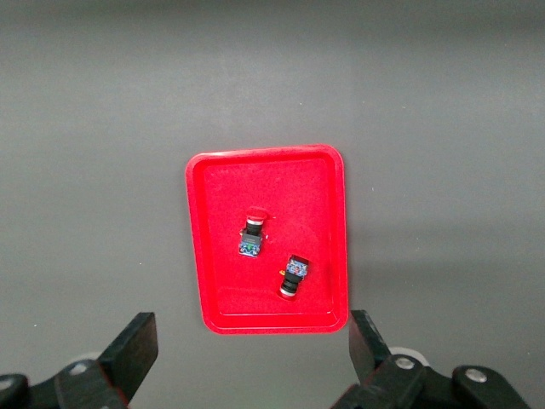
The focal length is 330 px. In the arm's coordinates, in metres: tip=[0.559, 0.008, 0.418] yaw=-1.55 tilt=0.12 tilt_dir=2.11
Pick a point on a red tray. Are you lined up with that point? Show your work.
Red tray: at (292, 182)
Where the gripper would land: (294, 208)
Error right in the image ≈ -0.003 m
Error up in the image ≈ 0.044 m
Image right, in the arm's axes = (cos(yaw), sin(yaw)) = (cos(-1.55), sin(-1.55)) = (0.021, -1.000)
Image up, in the arm's axes = (-sin(yaw), cos(yaw)) = (1.000, 0.021)
Move = error right × image right + error up × image up = -0.003 × (0.021, -1.000) + 0.044 × (1.000, 0.021) = (0.044, 0.004) m
Target = tip + move = (0.559, 0.008) + (0.044, 0.004) = (0.603, 0.012) m
Length of the move = √(0.044² + 0.004²) = 0.044 m
Lined up (within 0.02 m)? 0.044 ≥ 0.02, so no
